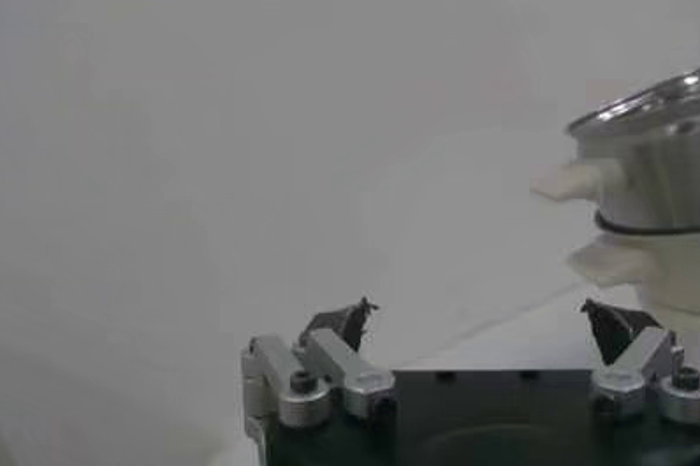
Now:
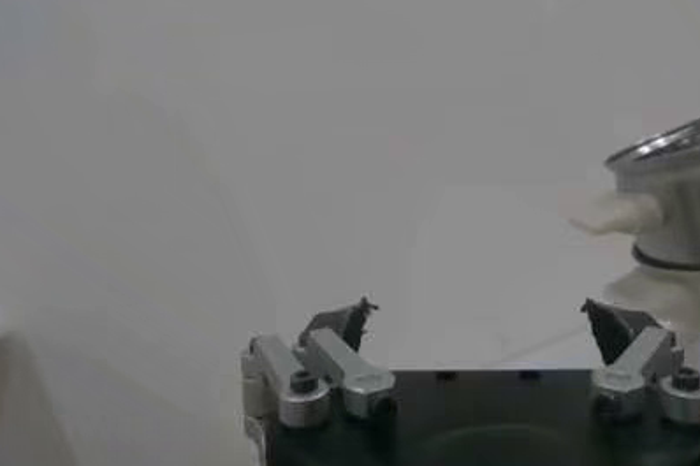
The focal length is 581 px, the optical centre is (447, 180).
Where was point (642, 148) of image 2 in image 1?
[603, 114]
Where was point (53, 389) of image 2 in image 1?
out of view
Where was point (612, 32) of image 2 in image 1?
[569, 1]
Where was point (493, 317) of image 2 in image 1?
[456, 294]
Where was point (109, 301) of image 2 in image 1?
[51, 296]
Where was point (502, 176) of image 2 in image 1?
[461, 151]
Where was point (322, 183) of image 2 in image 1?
[275, 164]
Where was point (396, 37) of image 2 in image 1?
[347, 9]
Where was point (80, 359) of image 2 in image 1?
[21, 358]
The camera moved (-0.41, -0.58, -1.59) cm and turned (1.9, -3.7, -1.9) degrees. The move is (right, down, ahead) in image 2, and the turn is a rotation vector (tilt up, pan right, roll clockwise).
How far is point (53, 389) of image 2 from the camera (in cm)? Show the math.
In image 1: out of view, so can't triangulate
Estimated depth ≈ 64.9 cm
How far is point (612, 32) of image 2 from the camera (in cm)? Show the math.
In image 1: (569, 1)
Lens distortion: small
Without the rotation = (569, 1) rotated by (-1.9, 3.7, 1.9) degrees = (613, 24)
Parallax in y = 24 − 32 = -8 px, too small to triangulate
Estimated depth ≈ 73.3 cm
